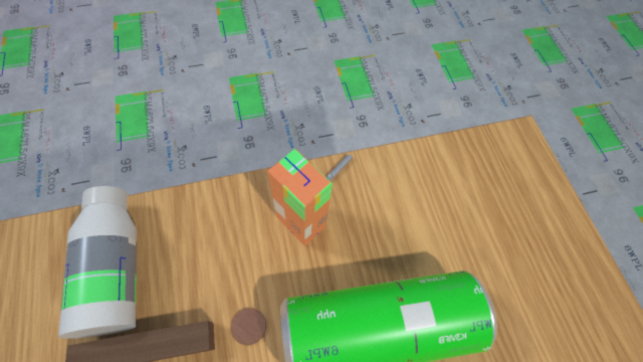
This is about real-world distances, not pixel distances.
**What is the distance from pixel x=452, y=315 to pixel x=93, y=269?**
About 0.230 m

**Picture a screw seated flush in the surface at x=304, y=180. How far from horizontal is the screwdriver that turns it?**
About 90 deg

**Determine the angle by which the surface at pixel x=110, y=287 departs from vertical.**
About 50 deg

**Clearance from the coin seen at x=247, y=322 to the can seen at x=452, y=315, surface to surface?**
About 0.014 m

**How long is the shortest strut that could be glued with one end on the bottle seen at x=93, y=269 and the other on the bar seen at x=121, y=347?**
About 0.004 m

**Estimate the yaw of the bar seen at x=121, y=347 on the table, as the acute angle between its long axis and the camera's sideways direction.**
About 10 deg

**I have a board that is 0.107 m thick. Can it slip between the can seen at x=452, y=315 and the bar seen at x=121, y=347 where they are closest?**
No

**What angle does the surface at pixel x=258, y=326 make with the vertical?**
About 90 deg

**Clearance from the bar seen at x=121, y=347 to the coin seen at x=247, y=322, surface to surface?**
About 0.012 m

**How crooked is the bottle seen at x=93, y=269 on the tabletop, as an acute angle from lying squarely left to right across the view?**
About 79 deg

